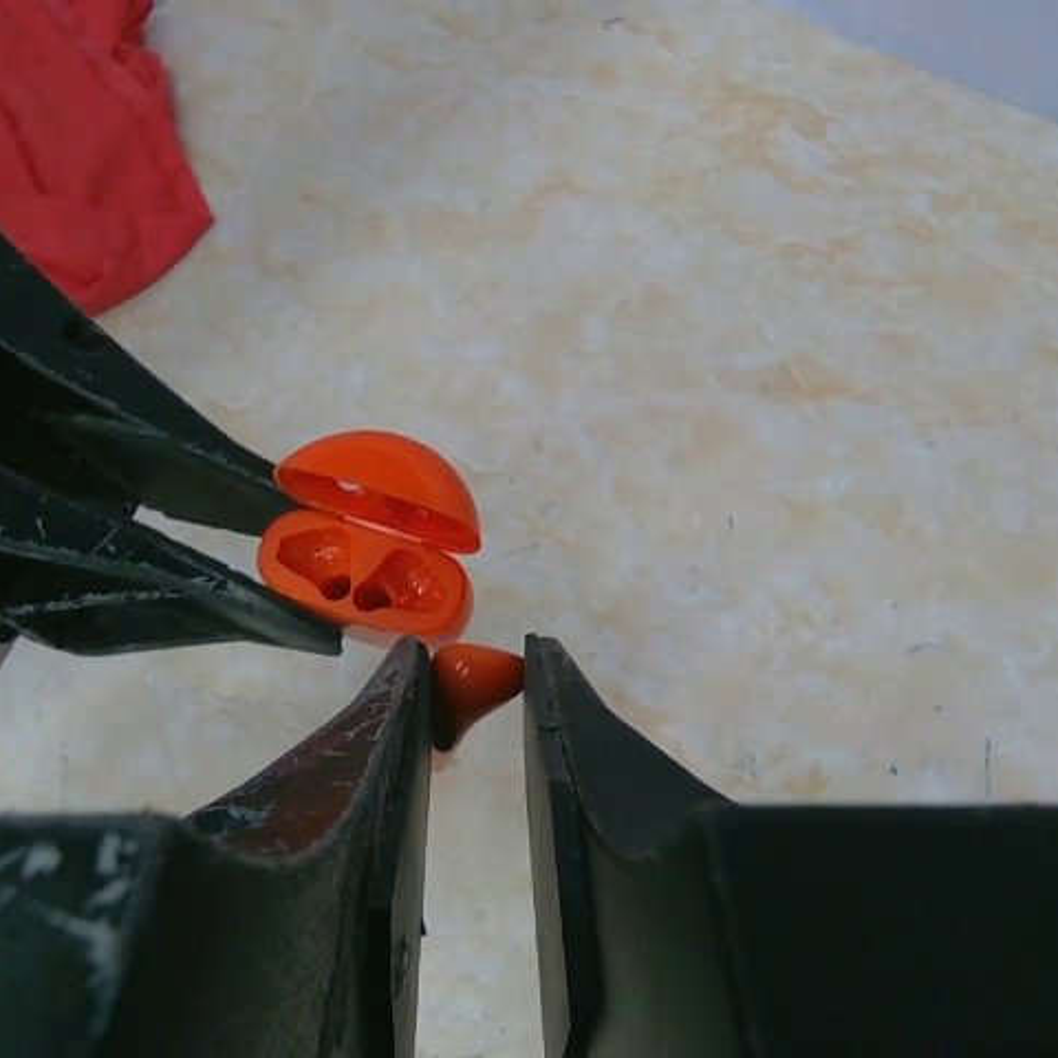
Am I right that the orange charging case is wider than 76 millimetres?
no

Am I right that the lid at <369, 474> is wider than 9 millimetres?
yes

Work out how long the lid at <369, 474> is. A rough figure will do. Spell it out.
forty millimetres

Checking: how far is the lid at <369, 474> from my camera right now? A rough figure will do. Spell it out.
one hundred seventy-eight millimetres

